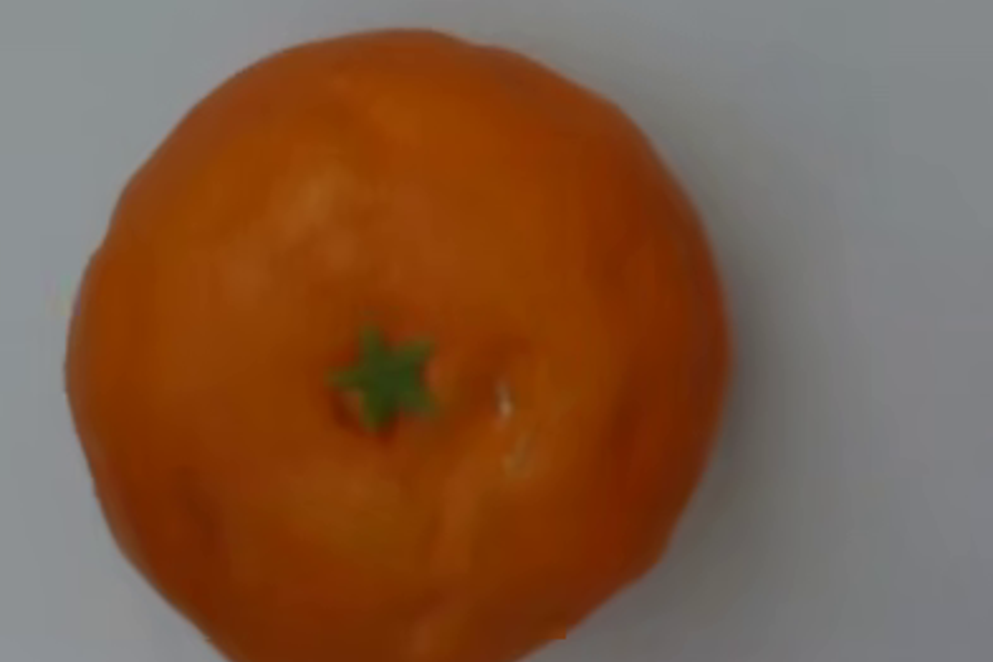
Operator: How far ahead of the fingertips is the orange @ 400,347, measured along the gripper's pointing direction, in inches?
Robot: It's 1.2 inches.
